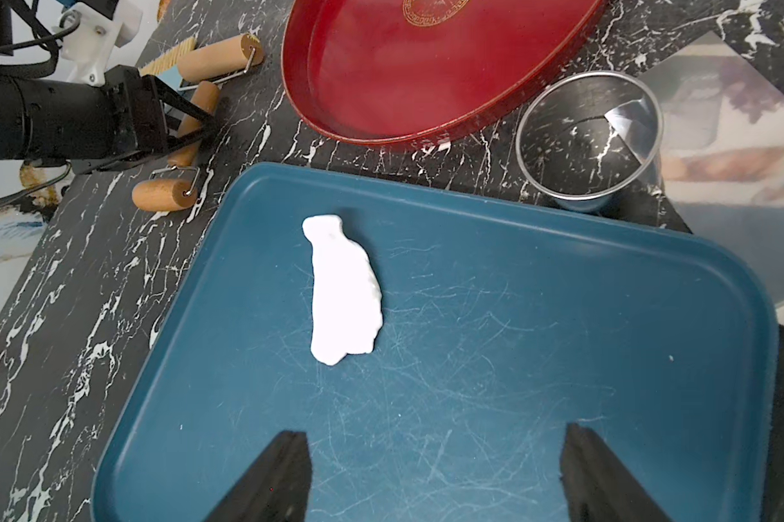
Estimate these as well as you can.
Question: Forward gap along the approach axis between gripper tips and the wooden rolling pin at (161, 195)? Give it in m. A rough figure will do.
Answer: ~0.30 m

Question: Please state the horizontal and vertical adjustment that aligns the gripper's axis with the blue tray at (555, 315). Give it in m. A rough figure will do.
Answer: 0.06 m to the right and 0.06 m down

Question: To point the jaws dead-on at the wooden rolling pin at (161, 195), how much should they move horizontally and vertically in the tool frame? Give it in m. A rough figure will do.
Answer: 0.26 m to the left and 0.09 m down

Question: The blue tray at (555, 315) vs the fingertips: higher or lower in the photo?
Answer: higher

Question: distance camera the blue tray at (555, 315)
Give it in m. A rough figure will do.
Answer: ~0.22 m

